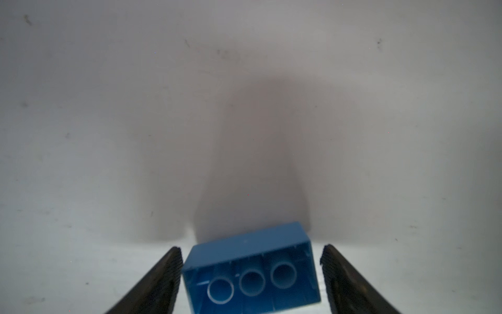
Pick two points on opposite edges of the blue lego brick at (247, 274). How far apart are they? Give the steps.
Real size ≈ 6.1 cm
Endpoints: (186, 289), (313, 260)
Apparent size = √((313 − 186)² + (289 − 260)²) = 130 px
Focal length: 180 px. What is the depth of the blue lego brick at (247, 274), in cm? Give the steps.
Depth = focal length × real size ÷ apparent size = 180 × 6.1 ÷ 130 = 8.4 cm
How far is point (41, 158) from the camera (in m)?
0.098
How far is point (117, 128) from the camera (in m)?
0.098
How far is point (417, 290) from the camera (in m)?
0.110
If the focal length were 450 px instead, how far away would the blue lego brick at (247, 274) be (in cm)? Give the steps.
Depth = focal length × real size ÷ apparent size = 450 × 6.1 ÷ 130 = 21.1 cm
